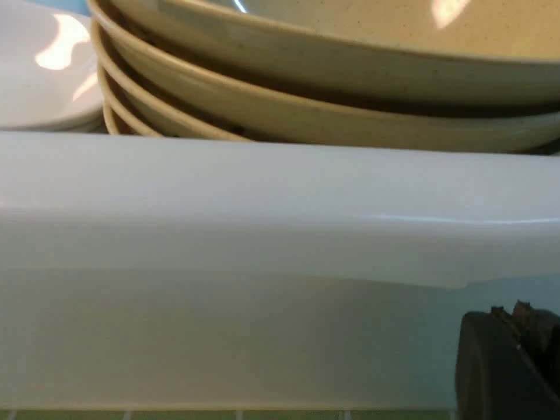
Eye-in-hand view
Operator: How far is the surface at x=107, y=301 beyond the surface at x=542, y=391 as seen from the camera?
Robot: 2.9 in.
